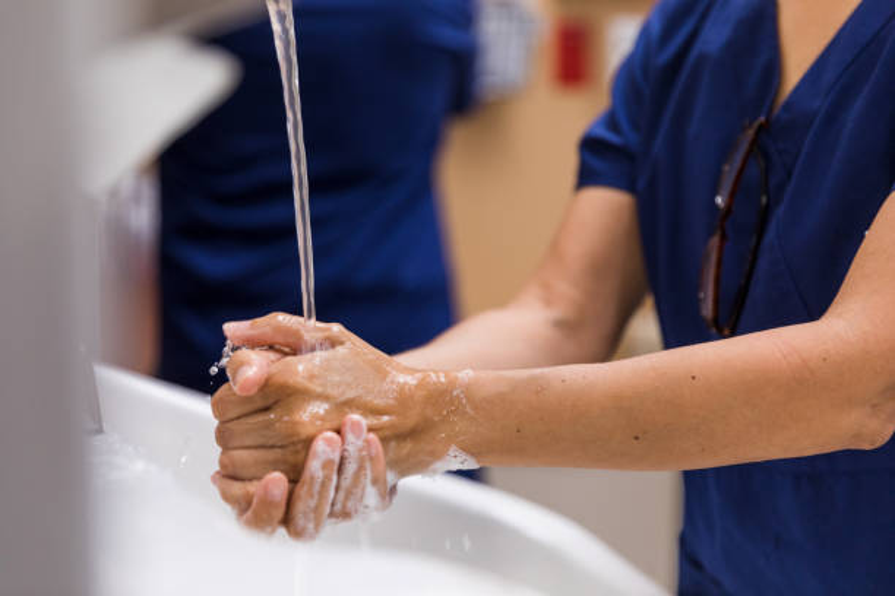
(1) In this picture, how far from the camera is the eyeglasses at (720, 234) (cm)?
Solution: 115.7 cm.
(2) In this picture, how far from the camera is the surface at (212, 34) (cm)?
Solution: 164.8 cm.
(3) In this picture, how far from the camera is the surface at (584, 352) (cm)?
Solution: 127.2 cm.
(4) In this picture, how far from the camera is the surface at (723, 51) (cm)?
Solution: 118.1 cm.
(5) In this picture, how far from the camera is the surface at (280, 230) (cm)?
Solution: 172.7 cm.
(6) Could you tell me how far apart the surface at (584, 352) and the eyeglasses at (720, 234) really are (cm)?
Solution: 16.8 cm.
